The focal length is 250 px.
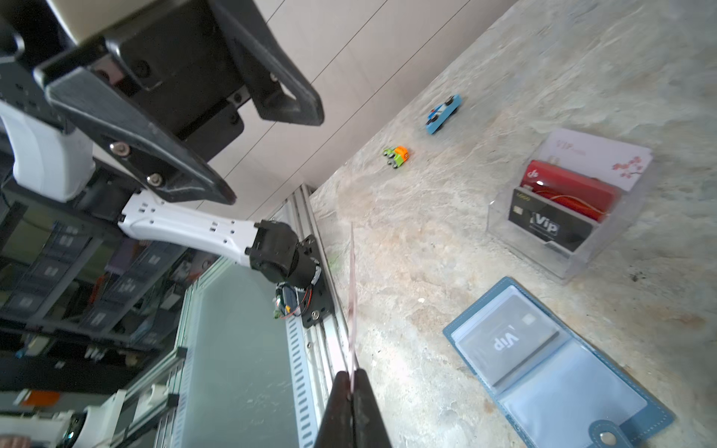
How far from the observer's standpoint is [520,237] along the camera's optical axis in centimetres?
32.4

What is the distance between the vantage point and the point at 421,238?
41.7cm

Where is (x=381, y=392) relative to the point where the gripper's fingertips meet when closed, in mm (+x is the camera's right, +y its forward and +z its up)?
(51, 252, -143)

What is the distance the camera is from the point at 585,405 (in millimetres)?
225

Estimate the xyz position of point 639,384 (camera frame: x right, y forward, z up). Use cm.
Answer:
(25.6, 21.8, -11.5)

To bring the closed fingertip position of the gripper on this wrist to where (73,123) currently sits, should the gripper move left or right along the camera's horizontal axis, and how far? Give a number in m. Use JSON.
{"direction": "left", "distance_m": 0.117}

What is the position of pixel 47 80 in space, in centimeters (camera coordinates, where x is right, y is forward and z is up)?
(-12.3, 10.5, 6.3)

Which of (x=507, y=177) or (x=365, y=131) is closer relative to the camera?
(x=507, y=177)

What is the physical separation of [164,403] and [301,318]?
443 mm

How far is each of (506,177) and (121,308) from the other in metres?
3.017

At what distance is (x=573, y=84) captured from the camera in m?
0.376

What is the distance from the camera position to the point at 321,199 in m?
0.653

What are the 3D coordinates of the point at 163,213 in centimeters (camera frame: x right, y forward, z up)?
(-27.6, 38.1, 4.1)

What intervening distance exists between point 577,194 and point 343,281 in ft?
1.142

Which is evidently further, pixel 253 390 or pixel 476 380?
pixel 253 390

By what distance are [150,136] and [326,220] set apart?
0.498 m

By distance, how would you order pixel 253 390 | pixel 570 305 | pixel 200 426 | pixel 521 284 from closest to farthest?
pixel 570 305, pixel 521 284, pixel 253 390, pixel 200 426

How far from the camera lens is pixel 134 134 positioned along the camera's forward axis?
102mm

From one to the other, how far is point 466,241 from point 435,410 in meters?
0.212

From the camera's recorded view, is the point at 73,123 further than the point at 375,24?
No

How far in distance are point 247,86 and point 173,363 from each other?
2.629ft

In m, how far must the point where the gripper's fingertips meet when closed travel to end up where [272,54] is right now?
0.141

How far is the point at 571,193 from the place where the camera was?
0.875ft

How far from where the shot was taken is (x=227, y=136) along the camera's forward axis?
0.173 metres

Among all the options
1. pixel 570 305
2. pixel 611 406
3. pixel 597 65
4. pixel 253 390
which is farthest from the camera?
pixel 253 390

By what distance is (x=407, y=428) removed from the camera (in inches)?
12.14

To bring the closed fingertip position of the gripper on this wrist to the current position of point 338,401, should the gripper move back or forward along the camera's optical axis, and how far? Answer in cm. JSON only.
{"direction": "back", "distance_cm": 2.1}
